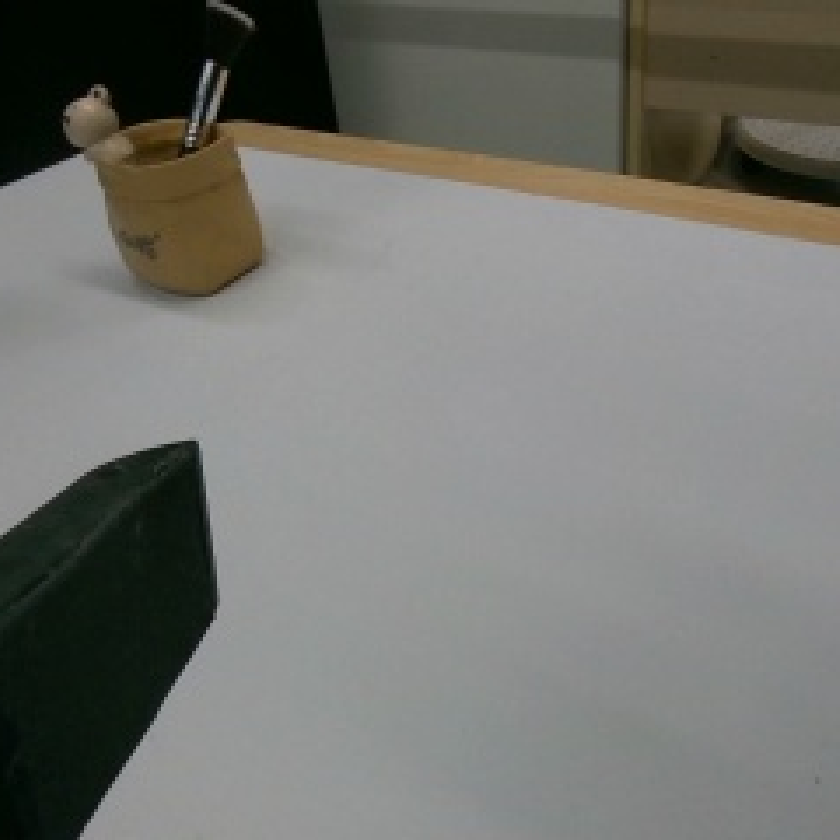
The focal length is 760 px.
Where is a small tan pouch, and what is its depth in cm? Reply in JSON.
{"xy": [183, 215], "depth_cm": 39.8}
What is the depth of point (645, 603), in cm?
24.6
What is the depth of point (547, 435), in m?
0.313
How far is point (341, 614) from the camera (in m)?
0.252
